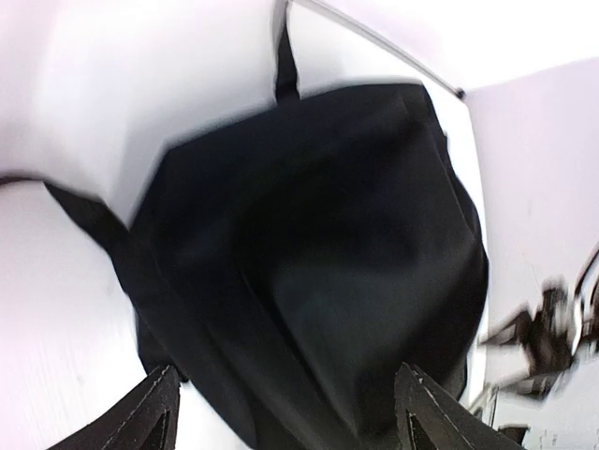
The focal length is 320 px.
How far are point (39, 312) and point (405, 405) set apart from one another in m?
0.21

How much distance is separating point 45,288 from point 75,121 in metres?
0.12

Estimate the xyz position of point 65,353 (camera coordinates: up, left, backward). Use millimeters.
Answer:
(-90, 151, -162)

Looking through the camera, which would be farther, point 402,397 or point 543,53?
point 543,53

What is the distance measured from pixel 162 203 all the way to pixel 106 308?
8.3cm

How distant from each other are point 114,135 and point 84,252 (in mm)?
85

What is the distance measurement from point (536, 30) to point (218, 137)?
61.9 cm

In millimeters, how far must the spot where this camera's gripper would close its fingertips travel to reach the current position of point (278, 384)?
119

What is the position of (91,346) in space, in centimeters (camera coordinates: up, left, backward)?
(-8.6, 13.5, -17.5)

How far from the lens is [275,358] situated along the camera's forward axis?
0.20 meters

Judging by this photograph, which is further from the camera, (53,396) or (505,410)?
(505,410)

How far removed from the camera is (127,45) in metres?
0.21

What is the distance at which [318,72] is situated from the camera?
0.34 meters

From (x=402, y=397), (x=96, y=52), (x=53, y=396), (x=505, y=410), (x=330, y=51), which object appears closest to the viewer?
(x=402, y=397)

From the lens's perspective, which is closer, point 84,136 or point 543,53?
point 84,136

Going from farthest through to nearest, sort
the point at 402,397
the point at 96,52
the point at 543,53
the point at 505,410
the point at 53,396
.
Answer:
the point at 505,410
the point at 543,53
the point at 96,52
the point at 53,396
the point at 402,397

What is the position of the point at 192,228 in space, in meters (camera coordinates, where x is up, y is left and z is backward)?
(-0.006, 0.065, -0.203)

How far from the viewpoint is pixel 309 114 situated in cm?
23.7

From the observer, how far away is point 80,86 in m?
0.18

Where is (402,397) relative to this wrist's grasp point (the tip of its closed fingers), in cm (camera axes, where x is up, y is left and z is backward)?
(-0.5, -3.5, 0.7)

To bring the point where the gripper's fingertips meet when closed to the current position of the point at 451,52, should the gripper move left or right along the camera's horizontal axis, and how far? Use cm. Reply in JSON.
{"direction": "right", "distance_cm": 31.2}

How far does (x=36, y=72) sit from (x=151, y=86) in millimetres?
93

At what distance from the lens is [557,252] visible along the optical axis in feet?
1.74

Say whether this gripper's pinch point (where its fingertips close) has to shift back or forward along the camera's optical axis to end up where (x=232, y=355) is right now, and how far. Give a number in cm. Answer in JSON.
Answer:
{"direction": "forward", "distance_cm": 10.0}

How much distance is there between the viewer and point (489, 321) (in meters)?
0.65

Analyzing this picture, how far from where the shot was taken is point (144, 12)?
21.7 centimetres

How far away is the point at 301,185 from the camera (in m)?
0.23
